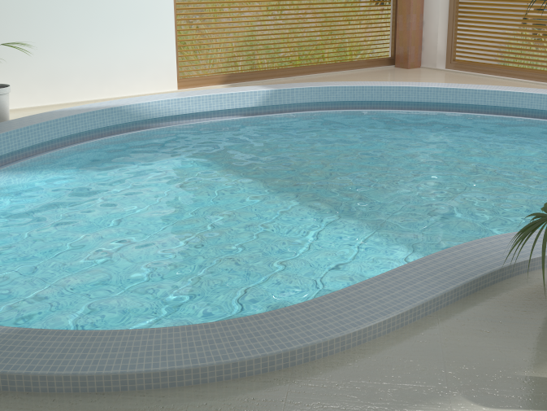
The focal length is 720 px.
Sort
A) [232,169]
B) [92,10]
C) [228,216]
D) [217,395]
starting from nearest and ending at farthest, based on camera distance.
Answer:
1. [217,395]
2. [228,216]
3. [232,169]
4. [92,10]

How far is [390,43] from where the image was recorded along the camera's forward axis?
1200 centimetres

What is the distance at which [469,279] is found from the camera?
11.7 ft

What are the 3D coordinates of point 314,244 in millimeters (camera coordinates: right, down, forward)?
(286, 267, 4954)

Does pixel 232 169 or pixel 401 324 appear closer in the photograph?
pixel 401 324

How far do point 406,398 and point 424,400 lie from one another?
7 centimetres

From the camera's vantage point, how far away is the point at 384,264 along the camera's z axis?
4606 millimetres

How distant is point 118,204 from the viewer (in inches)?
229

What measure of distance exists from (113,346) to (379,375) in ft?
3.57

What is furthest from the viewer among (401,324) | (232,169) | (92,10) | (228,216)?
(92,10)

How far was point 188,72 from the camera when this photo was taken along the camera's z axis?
55.7 feet

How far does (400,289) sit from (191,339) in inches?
41.5

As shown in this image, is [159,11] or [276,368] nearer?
[276,368]

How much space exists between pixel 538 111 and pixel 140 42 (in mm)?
5055

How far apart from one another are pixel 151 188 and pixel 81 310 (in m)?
2.29

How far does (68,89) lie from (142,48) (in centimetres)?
106

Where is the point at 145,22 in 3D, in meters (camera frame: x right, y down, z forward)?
(-1.57, -2.26, 8.89)

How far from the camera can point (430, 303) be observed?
3376mm

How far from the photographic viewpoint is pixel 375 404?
2721 mm

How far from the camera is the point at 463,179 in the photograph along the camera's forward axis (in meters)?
6.40

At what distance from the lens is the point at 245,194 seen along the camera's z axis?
6054 millimetres

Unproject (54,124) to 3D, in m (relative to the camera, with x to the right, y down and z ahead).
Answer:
(-2.23, -0.82, 7.42)
